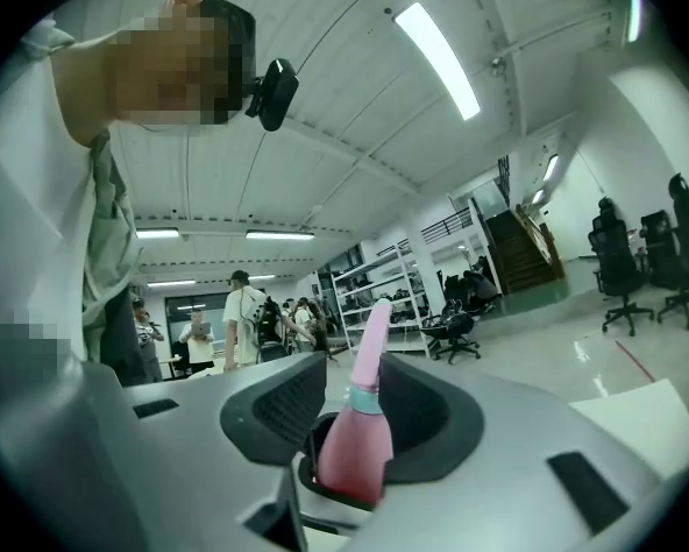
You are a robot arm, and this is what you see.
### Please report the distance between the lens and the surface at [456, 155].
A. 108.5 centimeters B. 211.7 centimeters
B.

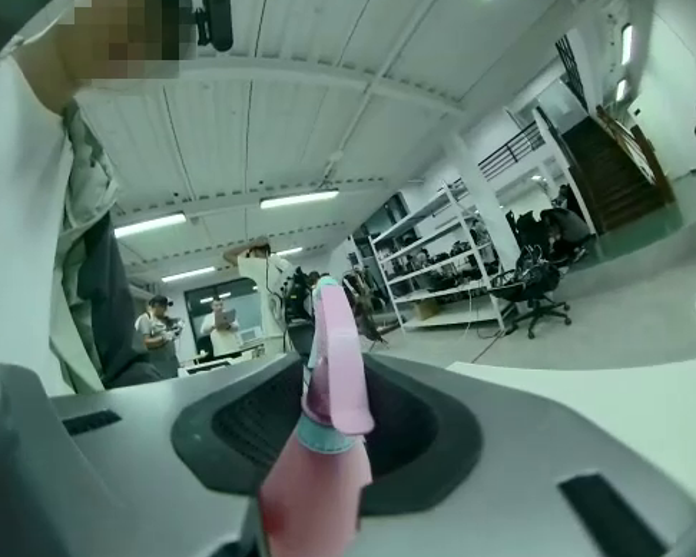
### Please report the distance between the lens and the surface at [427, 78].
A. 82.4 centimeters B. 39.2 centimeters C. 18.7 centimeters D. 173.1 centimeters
D.

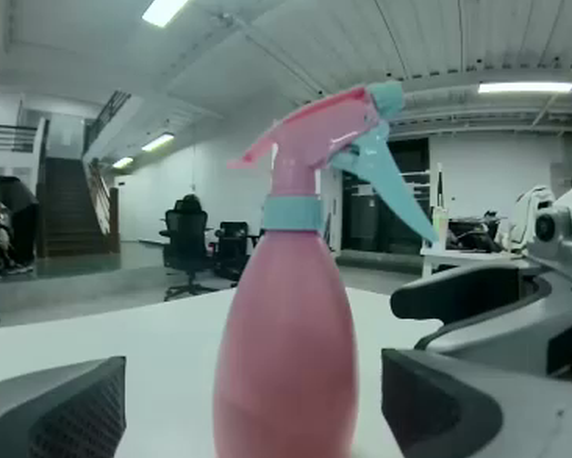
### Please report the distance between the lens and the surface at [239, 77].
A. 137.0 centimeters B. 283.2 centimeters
B.

